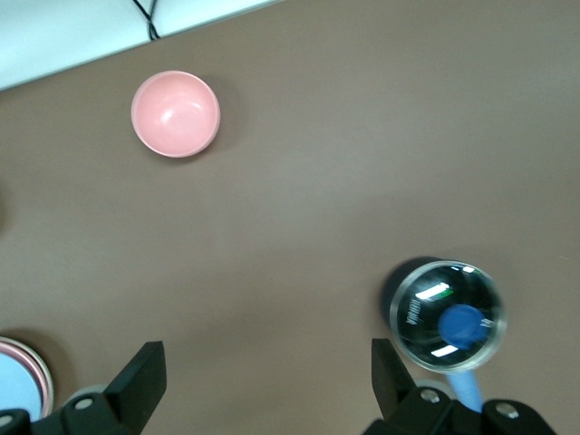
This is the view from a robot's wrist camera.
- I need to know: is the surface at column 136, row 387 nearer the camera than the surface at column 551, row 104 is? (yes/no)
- yes
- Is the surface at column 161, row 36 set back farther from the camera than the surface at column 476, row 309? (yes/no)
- yes
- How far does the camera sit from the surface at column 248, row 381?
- Roughly 61.9 centimetres from the viewpoint.
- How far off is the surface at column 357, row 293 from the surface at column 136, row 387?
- ~52.8 centimetres
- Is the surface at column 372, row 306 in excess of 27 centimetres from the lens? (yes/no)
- yes
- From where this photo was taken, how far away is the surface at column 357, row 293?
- About 61.6 centimetres.
